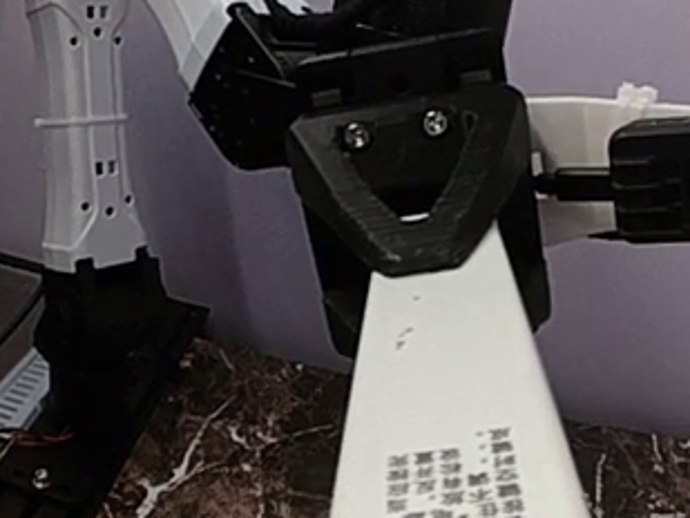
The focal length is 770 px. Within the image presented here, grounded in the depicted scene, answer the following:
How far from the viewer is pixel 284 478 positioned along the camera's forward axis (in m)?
0.577

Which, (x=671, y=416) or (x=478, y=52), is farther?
(x=671, y=416)

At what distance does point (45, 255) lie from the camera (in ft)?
1.657

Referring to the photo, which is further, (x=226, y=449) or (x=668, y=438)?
(x=668, y=438)

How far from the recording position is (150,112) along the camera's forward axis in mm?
710

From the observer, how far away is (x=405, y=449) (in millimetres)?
89

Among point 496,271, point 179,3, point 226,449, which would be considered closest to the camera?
point 496,271

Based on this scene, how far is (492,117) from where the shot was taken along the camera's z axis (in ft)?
0.628

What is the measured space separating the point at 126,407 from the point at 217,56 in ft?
1.095

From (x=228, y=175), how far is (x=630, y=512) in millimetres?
480

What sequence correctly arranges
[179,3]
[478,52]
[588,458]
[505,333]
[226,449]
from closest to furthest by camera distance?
[505,333] < [478,52] < [179,3] < [226,449] < [588,458]

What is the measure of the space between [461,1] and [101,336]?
35.5cm

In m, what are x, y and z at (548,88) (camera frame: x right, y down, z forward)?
(0.180, -0.154, 0.657)

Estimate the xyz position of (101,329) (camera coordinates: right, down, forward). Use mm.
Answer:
(-166, 47, 504)

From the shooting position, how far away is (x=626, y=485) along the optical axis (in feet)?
2.096

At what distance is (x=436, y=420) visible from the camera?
94 mm

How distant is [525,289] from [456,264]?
0.281 feet

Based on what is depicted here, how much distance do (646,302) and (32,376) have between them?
0.583m

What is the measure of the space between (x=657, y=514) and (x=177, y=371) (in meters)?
0.445

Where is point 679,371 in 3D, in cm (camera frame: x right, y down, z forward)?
(35.3, 12.2, 75.3)

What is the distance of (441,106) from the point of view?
20.0 cm

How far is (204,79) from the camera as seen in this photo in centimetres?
35.6

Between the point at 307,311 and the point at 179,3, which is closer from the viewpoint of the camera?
the point at 179,3
